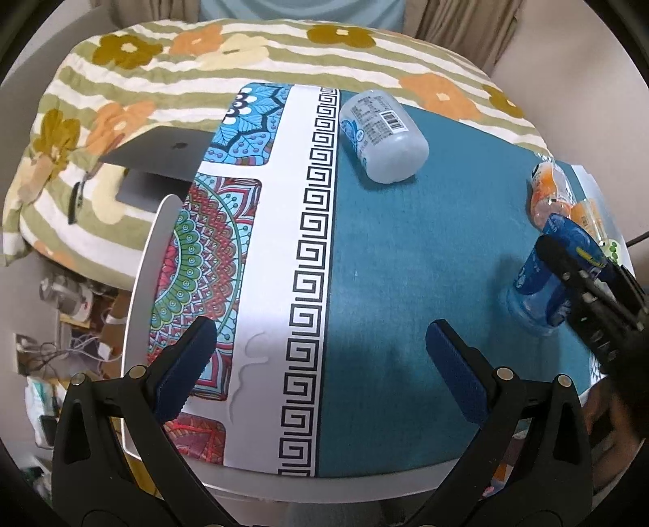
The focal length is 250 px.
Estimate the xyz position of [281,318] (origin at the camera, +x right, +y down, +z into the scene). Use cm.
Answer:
(-2.9, 4.8, 17.0)

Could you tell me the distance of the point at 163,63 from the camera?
56.6 cm

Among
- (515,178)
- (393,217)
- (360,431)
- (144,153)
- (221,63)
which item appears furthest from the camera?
(221,63)

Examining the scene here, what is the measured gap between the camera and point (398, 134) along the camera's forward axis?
17.1 cm

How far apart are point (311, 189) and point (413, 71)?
0.770 meters

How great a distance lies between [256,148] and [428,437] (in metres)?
0.296

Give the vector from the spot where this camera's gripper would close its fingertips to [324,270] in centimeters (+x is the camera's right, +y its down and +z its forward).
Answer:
(0.1, -1.9, 5.6)

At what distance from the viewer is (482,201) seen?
0.761 feet

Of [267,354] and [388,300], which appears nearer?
[267,354]

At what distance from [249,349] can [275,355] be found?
1.9 centimetres

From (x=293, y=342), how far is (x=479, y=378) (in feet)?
0.413

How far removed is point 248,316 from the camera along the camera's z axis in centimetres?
16.7

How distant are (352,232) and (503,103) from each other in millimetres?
1018

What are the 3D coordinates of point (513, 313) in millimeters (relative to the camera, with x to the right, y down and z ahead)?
(179, 60, 181)

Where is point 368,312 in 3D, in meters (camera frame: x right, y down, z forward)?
(0.033, 0.046, 0.177)

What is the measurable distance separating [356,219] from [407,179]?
7.3 cm

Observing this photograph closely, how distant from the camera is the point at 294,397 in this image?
0.149 metres

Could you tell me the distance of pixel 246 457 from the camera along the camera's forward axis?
12.3 cm

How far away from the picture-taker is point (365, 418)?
5.77 inches

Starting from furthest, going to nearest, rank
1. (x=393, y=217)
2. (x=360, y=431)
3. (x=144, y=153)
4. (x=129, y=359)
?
(x=144, y=153) > (x=393, y=217) > (x=360, y=431) > (x=129, y=359)

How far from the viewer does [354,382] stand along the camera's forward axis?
15.7cm

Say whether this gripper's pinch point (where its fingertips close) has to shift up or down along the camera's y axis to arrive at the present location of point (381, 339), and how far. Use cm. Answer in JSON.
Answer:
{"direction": "down", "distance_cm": 3.0}

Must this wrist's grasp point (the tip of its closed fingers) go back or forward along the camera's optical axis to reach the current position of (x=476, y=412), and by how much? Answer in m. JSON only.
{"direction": "back", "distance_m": 0.071}

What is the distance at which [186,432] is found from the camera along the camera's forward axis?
0.405ft

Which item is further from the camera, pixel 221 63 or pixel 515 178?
pixel 221 63

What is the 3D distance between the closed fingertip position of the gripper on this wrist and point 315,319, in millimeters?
44

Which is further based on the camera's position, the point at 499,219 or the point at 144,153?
the point at 144,153
